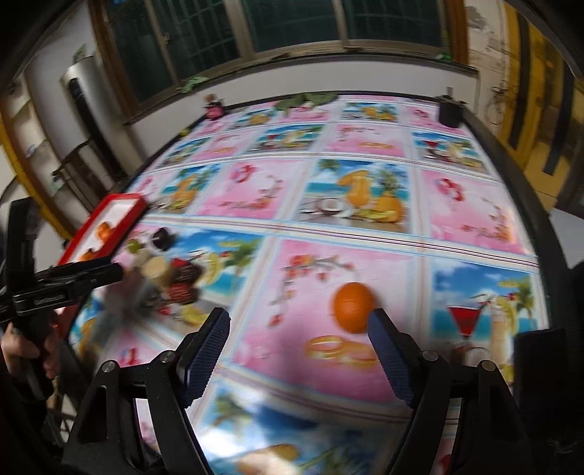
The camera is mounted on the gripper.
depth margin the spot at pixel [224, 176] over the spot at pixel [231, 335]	161 millimeters
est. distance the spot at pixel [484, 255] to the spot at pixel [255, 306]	228 millimeters
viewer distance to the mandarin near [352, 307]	140 millimeters
